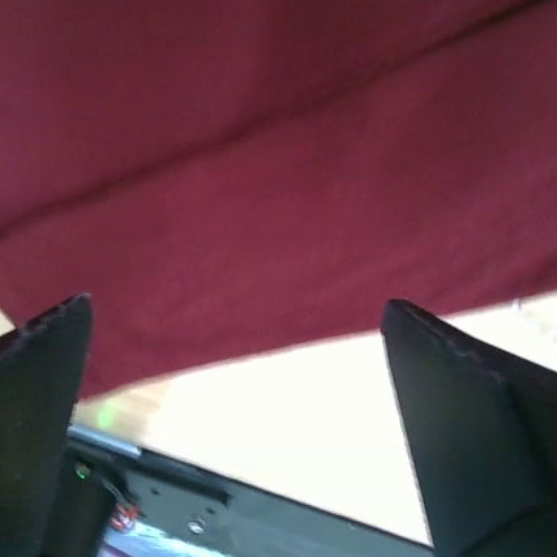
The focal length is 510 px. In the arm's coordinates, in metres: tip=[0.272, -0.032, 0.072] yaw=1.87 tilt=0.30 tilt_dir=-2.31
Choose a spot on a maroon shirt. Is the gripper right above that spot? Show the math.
Maroon shirt: pixel (247, 138)
Where the gripper would land: (267, 201)
Offset right in the picture ≈ -0.008 m
Offset up in the picture ≈ 0.025 m
Picture right, in the arm's axes = (cos(yaw), sin(yaw)) = (cos(1.87), sin(1.87)) = (-0.295, 0.956)
Picture up, in the arm's axes = (-sin(yaw), cos(yaw)) = (-0.956, -0.295)
Move = offset right · picture right + offset up · picture up = -0.008 · (-0.295, 0.956) + 0.025 · (-0.956, -0.295) = (-0.022, -0.015) m
Goal = tip + move = (0.272, -0.032) + (-0.022, -0.015) = (0.250, -0.047) m
Distance to move = √((-0.022)² + (-0.015)²) = 0.027 m
Lined up (within 0.02 m)? 0.027 ≥ 0.02, so no
